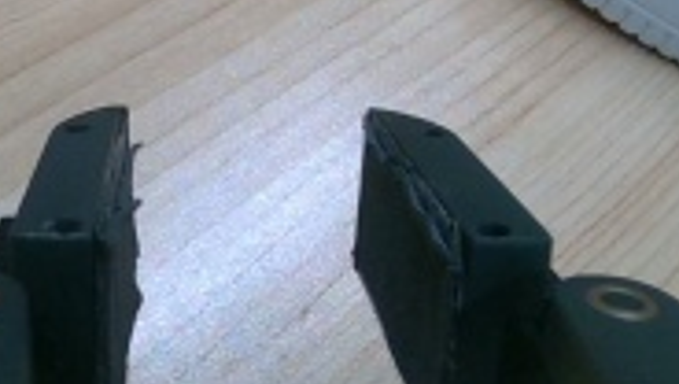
<question>How far from the camera would you say pixel (632,345) is, in centimetres?</question>
<answer>7.3</answer>
<question>What's the camera's distance to pixel (470,193), in centimetres?</question>
<answer>9.0</answer>
<question>How far does pixel (300,308) lie from the point of view of this shot, in centimetres?</question>
<answer>14.9</answer>
<question>Along the viewing direction, how far away is pixel (632,123), in centimetres?</question>
<answer>19.6</answer>
<question>Could you estimate how far pixel (477,201) is from the camera, in centimetres?</question>
<answer>8.9</answer>
